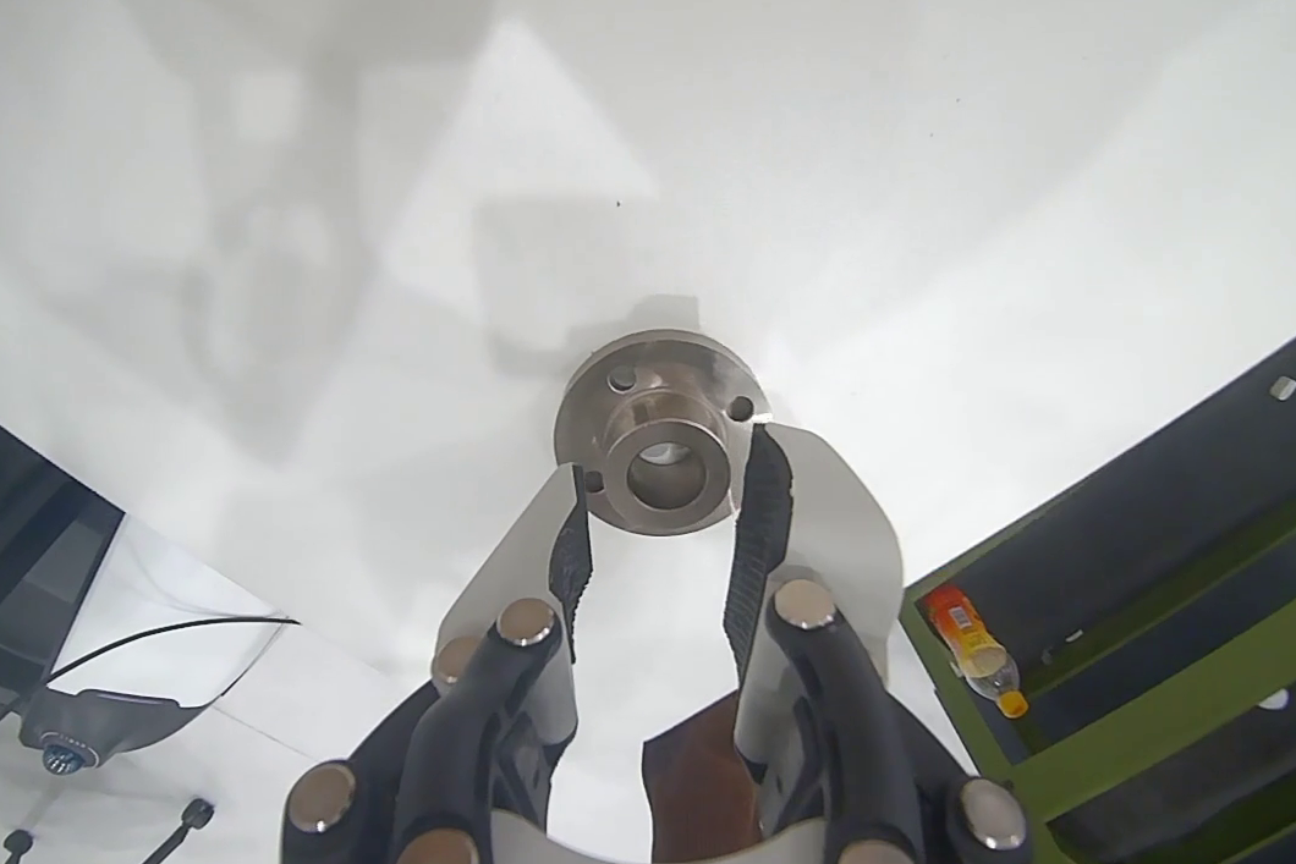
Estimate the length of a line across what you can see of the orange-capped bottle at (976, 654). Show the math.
True size ≈ 20.7 cm
Edges: (932, 593), (1020, 715)
Apparent size = √((1020 - 932)² + (715 - 593)²) = 150 px
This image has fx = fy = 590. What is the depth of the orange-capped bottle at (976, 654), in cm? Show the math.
Distance = focal length · true size / apparent size = 590 · 20.7 / 150 = 81.4 cm
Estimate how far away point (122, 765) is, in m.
1.164
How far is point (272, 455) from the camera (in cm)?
15.8
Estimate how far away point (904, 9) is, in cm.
11.3
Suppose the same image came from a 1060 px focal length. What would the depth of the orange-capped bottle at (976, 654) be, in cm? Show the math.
Distance = focal length · true size / apparent size = 1060 · 20.7 / 150 = 146.3 cm
